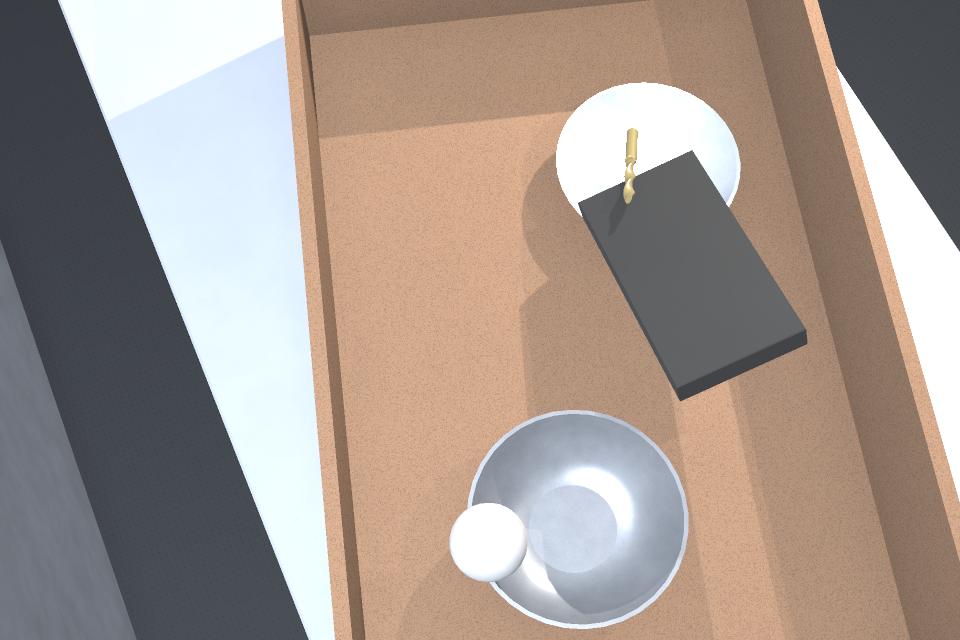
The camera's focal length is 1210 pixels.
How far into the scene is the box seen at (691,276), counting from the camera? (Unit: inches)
33.7 inches
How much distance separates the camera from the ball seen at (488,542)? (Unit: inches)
30.5 inches
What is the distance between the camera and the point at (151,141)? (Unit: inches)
39.2 inches
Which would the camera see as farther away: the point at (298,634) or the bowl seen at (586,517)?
the point at (298,634)
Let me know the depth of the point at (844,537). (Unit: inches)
34.4 inches
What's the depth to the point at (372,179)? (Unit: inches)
38.6 inches
